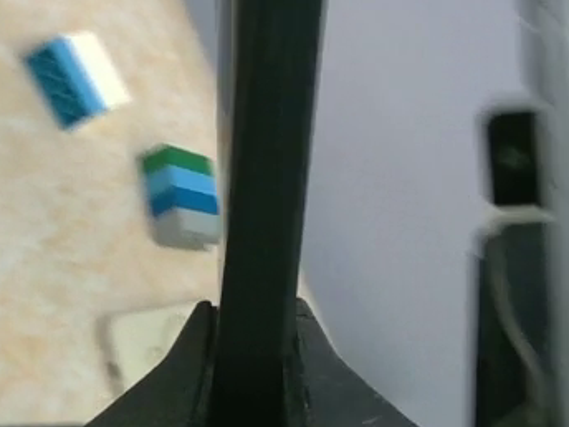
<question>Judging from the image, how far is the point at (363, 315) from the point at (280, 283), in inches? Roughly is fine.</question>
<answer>The distance is about 29 in.</answer>
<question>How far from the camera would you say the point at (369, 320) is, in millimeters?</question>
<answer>Roughly 823 mm from the viewpoint.</answer>
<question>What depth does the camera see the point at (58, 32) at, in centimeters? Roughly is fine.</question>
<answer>It's roughly 58 cm from the lens.</answer>
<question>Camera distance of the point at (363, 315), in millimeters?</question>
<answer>Roughly 826 mm from the viewpoint.</answer>
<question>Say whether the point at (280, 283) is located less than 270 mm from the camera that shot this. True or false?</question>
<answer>True.</answer>
